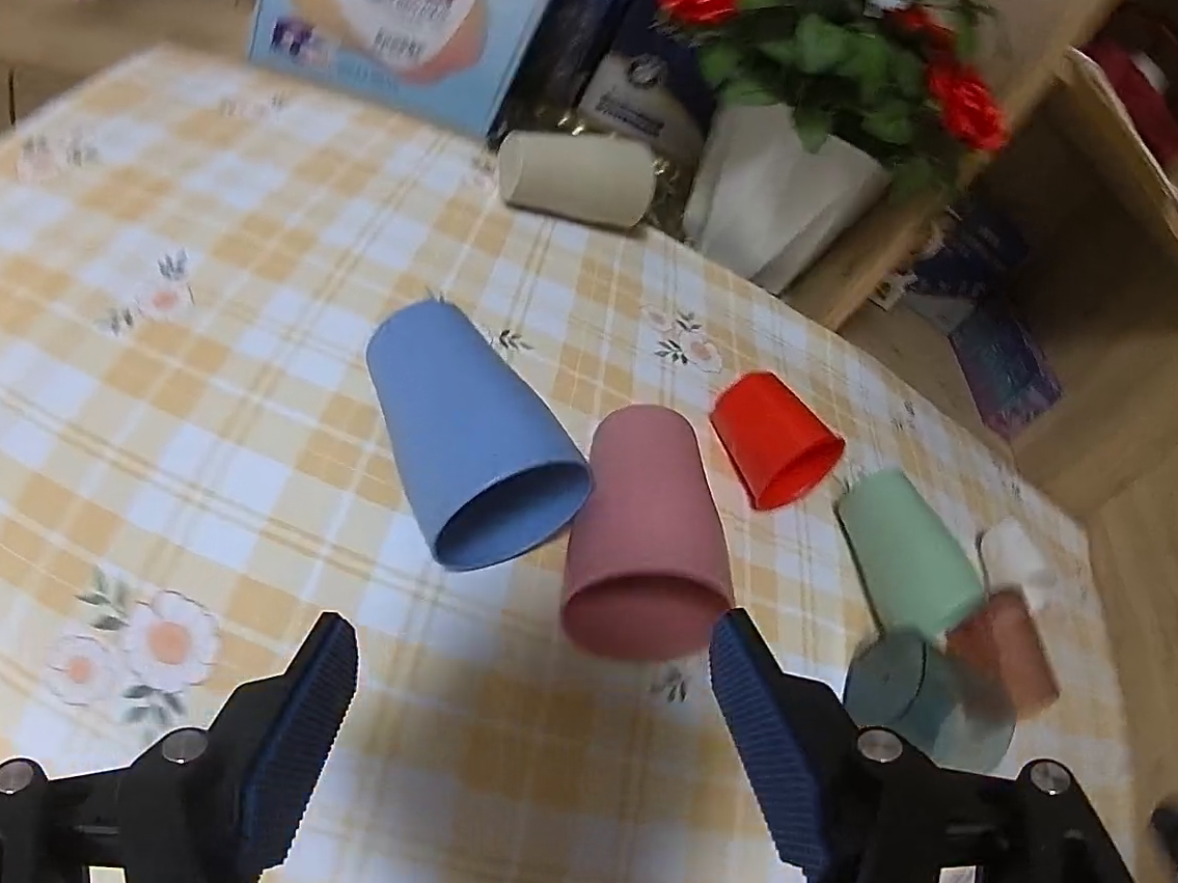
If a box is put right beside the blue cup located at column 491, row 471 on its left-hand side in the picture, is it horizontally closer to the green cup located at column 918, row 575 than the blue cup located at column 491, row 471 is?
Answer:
no
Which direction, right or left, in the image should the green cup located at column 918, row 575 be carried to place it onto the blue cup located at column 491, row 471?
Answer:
left
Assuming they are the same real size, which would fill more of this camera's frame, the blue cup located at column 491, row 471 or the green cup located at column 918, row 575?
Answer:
the blue cup
